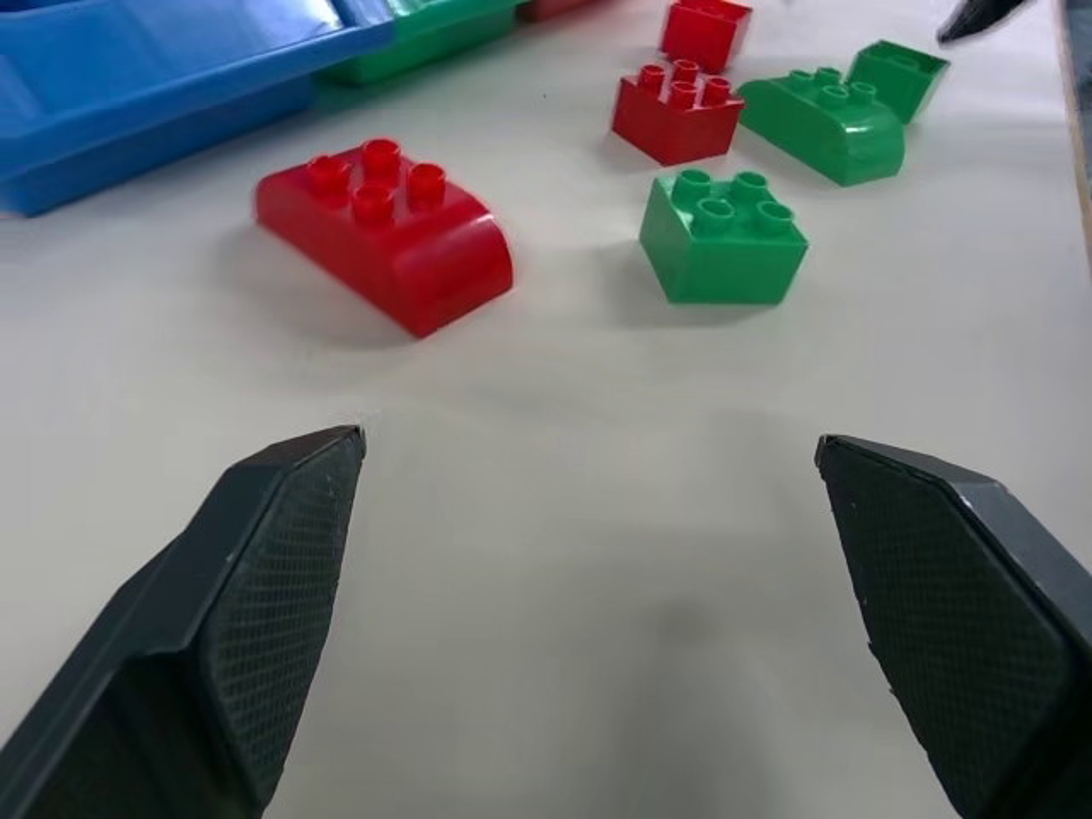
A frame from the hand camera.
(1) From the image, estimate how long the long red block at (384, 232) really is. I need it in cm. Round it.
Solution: Roughly 5 cm.
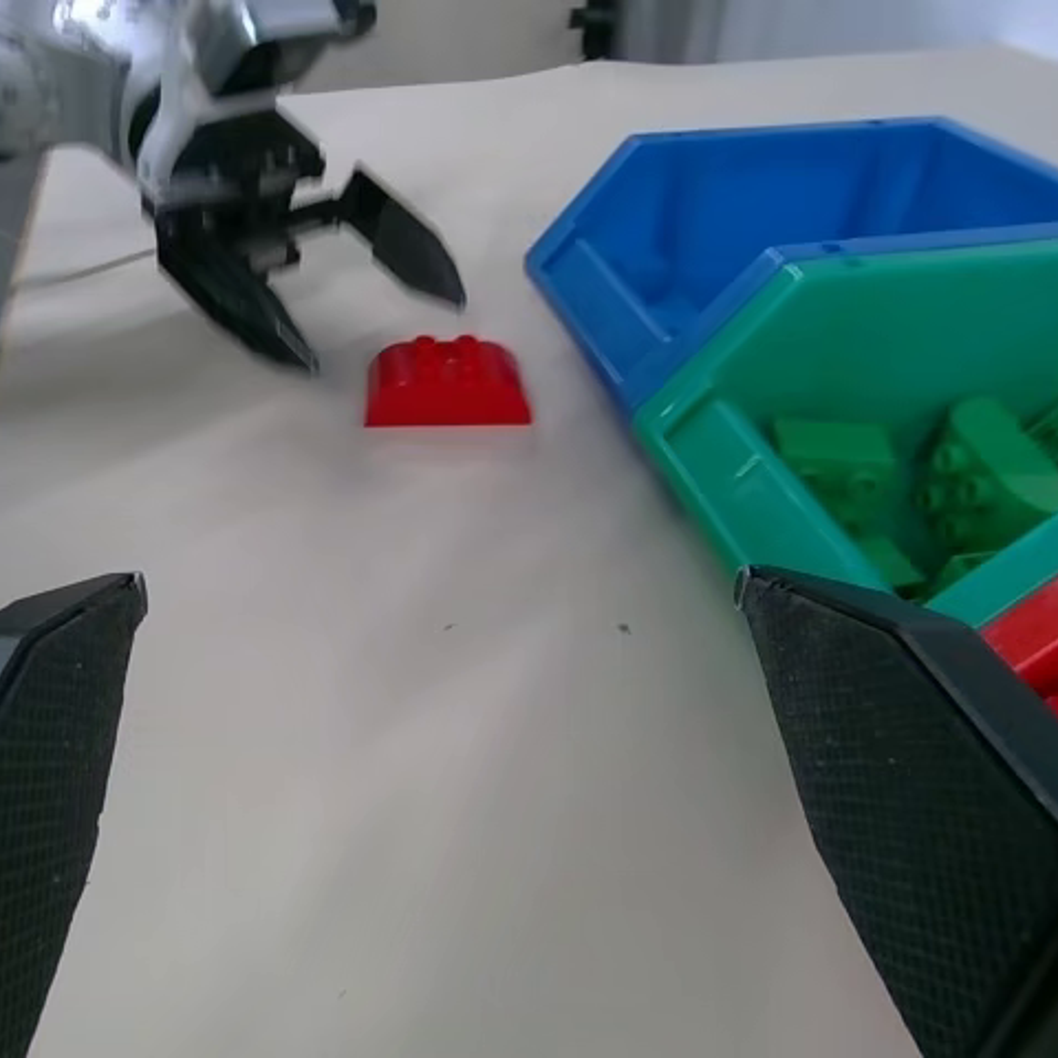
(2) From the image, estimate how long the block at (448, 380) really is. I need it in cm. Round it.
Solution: Roughly 6 cm.
